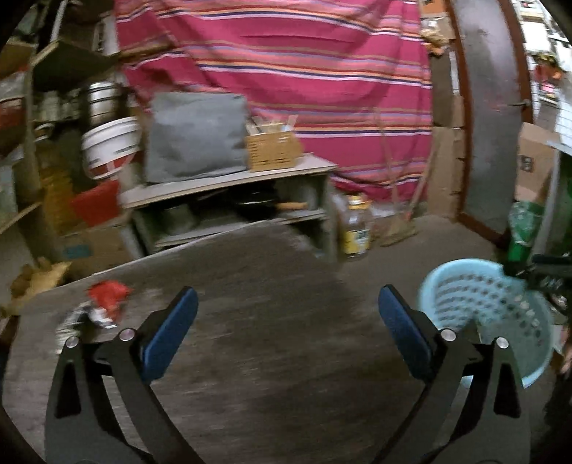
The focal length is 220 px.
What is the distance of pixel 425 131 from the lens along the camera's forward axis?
4.008 feet

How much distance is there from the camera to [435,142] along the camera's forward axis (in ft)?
4.177

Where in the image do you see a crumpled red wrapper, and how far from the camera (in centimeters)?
(106,296), 26.9 centimeters

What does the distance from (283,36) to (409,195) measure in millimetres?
1278

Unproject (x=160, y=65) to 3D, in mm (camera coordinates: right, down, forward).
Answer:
(-611, -799, 735)

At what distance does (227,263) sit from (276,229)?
131mm

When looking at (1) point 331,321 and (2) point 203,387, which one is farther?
(1) point 331,321

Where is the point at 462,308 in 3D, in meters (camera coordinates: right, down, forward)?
(0.332, 0.148, 0.309)

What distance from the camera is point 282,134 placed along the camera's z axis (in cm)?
73.8

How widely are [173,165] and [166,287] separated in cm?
64.5

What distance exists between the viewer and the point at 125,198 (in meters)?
0.749

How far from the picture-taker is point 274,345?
231 millimetres

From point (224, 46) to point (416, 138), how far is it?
1.285 metres

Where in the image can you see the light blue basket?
(487, 307)

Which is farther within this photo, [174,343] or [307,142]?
[307,142]

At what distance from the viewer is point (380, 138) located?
1.181 m

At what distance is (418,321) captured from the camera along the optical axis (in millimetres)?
72

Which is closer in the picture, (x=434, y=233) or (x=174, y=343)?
(x=174, y=343)

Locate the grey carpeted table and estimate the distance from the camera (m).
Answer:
(272, 358), 0.215 m

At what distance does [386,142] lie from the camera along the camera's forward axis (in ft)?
3.929
